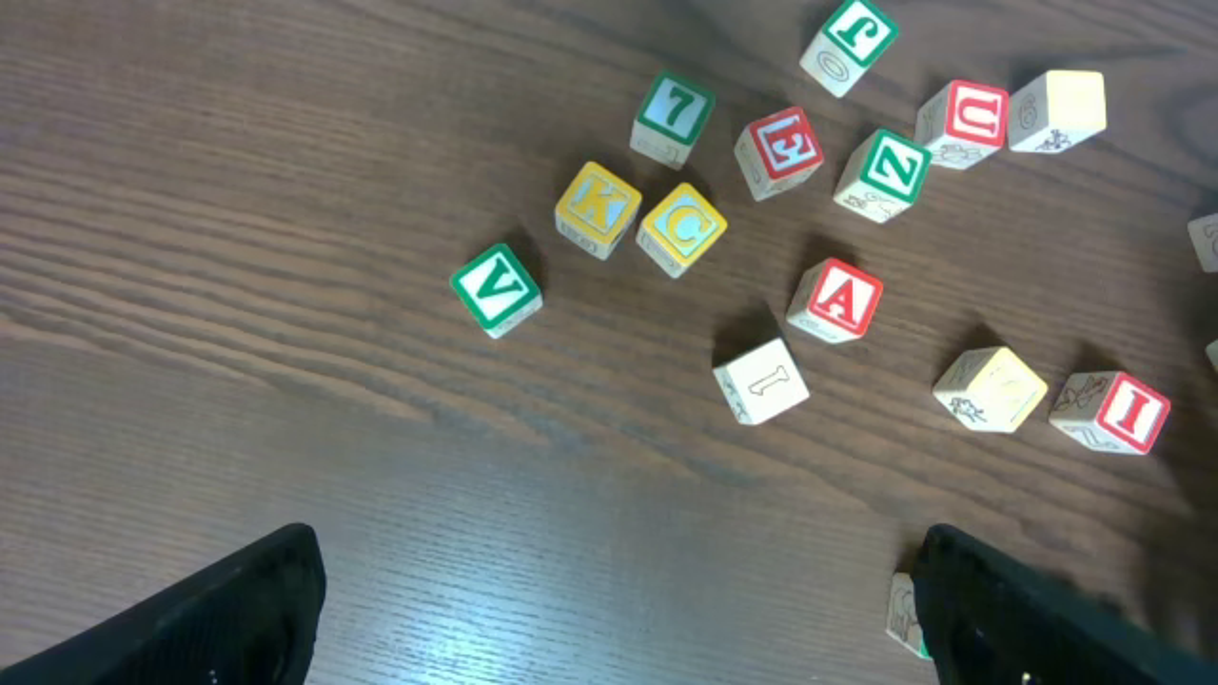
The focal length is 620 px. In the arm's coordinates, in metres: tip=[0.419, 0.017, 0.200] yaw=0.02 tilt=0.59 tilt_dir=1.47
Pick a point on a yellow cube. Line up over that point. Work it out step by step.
Yellow cube: pixel (682, 227)
Where the gripper would land: (574, 469)
Error right in the picture ≈ 0.046 m
Error up in the picture ≈ 0.111 m
Picture right, in the arm's axes = (cos(yaw), sin(yaw)) = (cos(0.02), sin(0.02)) = (1.000, 0.020)
Picture up, in the arm's axes = (-sin(yaw), cos(yaw)) = (-0.020, 1.000)
Move = error right × picture right + error up × picture up = 0.046 × (1.000, 0.020) + 0.111 × (-0.020, 1.000) = (0.044, 0.112) m
New position = tip + move = (0.419, 0.017) + (0.044, 0.112) = (0.463, 0.129) m
Length of the move = √(0.044² + 0.112²) = 0.120 m
Lined up already (within 0.02 m)? 0.120 ≥ 0.02, so no
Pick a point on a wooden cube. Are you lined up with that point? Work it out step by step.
Wooden cube: pixel (992, 391)
Where the gripper would land: (574, 469)
Error right in the picture ≈ 0.192 m
Error up in the picture ≈ 0.038 m
Picture right, in the arm's axes = (cos(yaw), sin(yaw)) = (cos(0.02), sin(0.02)) = (1.000, 0.020)
Picture up, in the arm's axes = (-sin(yaw), cos(yaw)) = (-0.020, 1.000)
Move = error right × picture right + error up × picture up = 0.192 × (1.000, 0.020) + 0.038 × (-0.020, 1.000) = (0.191, 0.042) m
New position = tip + move = (0.419, 0.017) + (0.191, 0.042) = (0.610, 0.059) m
Length of the move = √(0.191² + 0.042²) = 0.196 m
Lined up (within 0.02 m)? 0.196 ≥ 0.02, so no
